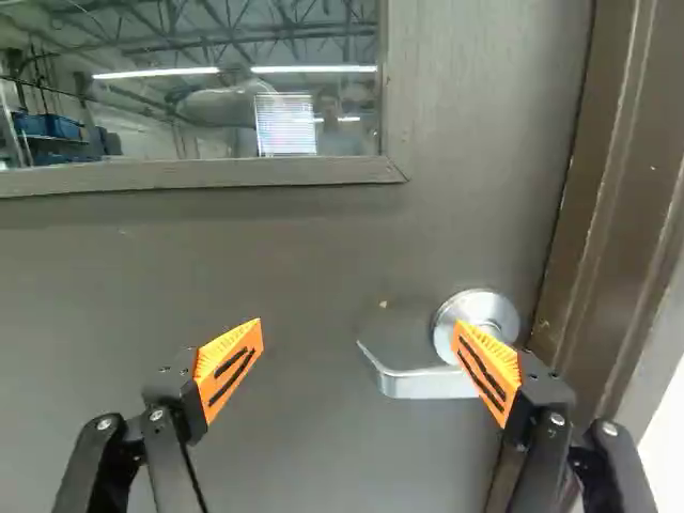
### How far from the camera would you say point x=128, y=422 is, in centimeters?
Approx. 10.5 cm.

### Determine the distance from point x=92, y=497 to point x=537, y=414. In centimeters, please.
Approx. 16.4 cm.

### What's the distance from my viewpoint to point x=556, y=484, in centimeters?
Approx. 8.0 cm.

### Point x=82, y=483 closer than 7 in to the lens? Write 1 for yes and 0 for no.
1

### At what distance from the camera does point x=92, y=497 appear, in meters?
Approx. 0.075 m.

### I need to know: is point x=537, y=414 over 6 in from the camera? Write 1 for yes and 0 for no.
0

